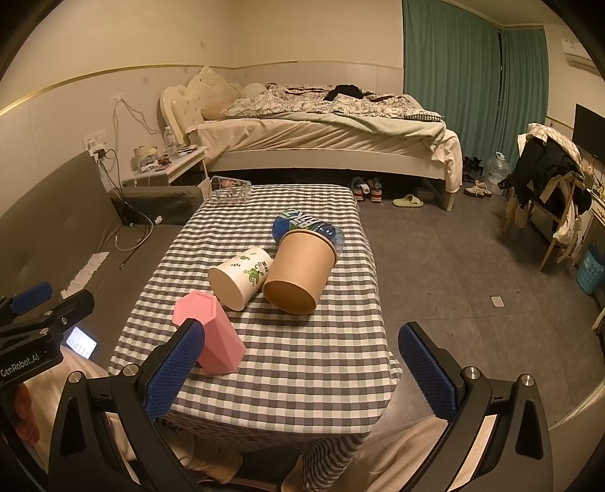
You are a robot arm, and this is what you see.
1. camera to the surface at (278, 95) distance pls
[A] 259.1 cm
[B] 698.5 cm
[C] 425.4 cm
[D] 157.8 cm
D
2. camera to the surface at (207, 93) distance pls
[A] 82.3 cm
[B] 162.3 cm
B
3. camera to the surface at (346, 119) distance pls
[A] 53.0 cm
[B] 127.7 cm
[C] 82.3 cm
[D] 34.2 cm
B
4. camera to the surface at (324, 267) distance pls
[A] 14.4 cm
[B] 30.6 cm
B
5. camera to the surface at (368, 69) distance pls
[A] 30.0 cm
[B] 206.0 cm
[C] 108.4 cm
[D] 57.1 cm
B
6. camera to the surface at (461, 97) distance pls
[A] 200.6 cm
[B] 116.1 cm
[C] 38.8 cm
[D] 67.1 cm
A
